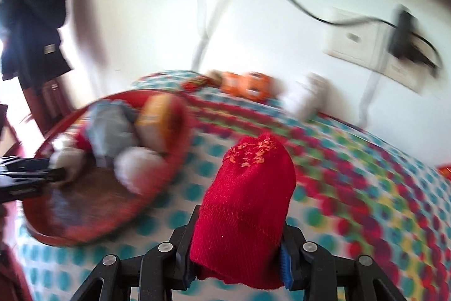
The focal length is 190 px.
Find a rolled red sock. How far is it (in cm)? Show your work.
Pixel: (247, 199)
Edges: (201, 203), (287, 213)
Apparent span = √((287 − 201)² + (213 − 203)²) = 87 px
Real span ≈ 4.2 cm
Depth = focal length × real span / apparent span = 190 × 4.2 / 87 = 9.2 cm
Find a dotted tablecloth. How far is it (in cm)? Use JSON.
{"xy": [347, 199], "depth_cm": 20.3}
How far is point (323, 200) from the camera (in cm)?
20.4
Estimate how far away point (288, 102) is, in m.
0.30
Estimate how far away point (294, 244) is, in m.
0.08
